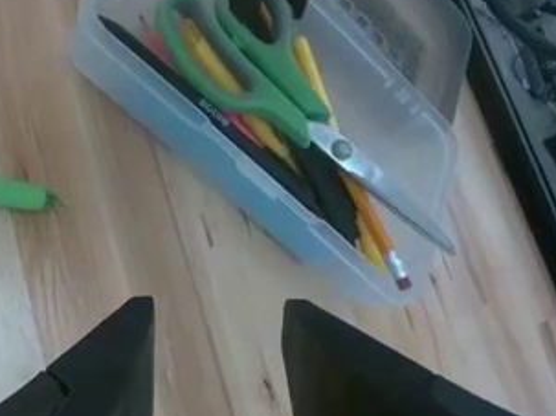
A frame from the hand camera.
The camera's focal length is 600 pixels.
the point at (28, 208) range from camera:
22 cm
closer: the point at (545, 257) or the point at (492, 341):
The point at (492, 341)
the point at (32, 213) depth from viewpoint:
23 cm
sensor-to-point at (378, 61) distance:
36 cm
